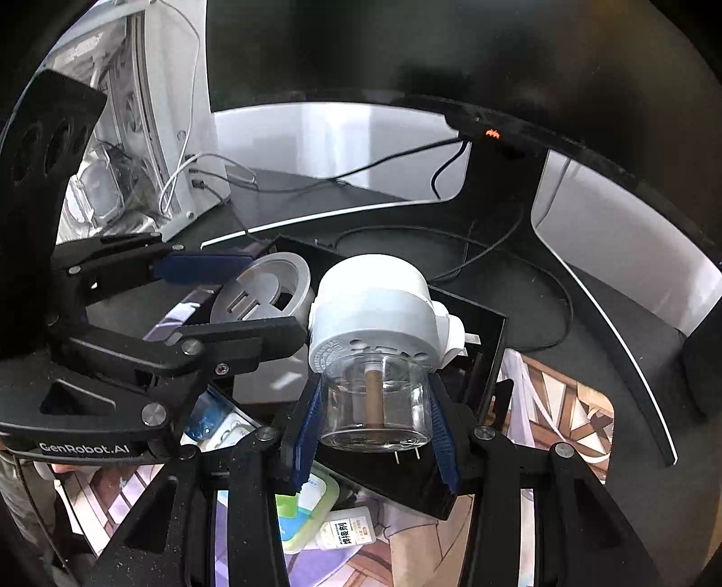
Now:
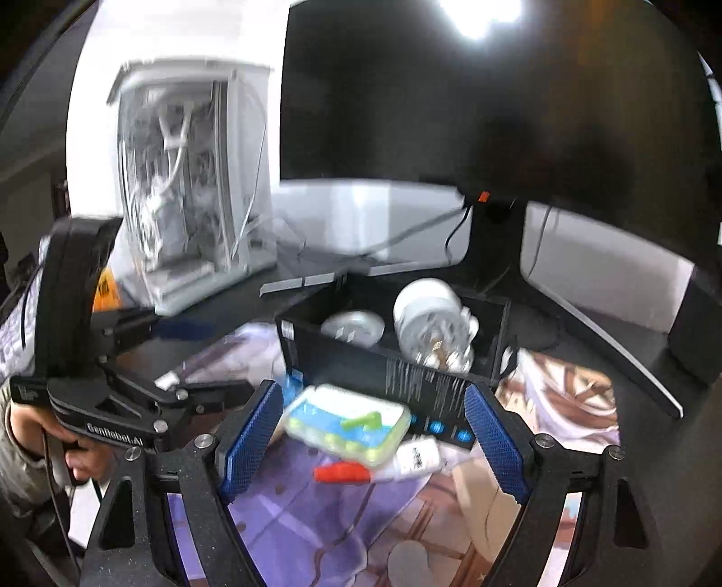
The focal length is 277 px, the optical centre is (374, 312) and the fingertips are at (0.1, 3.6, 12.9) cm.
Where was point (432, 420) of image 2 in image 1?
[368, 488]
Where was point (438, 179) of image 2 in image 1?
[426, 107]
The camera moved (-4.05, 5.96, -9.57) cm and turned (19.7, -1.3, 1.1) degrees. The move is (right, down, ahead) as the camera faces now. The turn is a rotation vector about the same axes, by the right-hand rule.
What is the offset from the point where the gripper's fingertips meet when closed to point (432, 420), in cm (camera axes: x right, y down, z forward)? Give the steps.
Same point in image 1: (368, 488)
Lens distortion: too large to triangulate
Estimated depth: about 18.3 cm
Right of the camera: about 4.1 cm
Down from the camera: about 7.6 cm
From the fingertips = (right, down, depth) - fingertips = (4.1, 7.6, 18.3) - (0.1, 3.6, 12.9) = (4.0, 4.0, 5.4) cm
Between the fingers? no
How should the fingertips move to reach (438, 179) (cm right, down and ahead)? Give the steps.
Same point in image 1: (426, 107)
Lens distortion: too large to triangulate
Estimated depth: about 26.9 cm
Right of the camera: about 6.9 cm
Down from the camera: about -14.5 cm
From the fingertips = (right, down, depth) - fingertips = (6.9, -14.5, 26.9) - (0.1, 3.6, 12.9) = (6.8, -18.1, 14.0) cm
Between the fingers? no
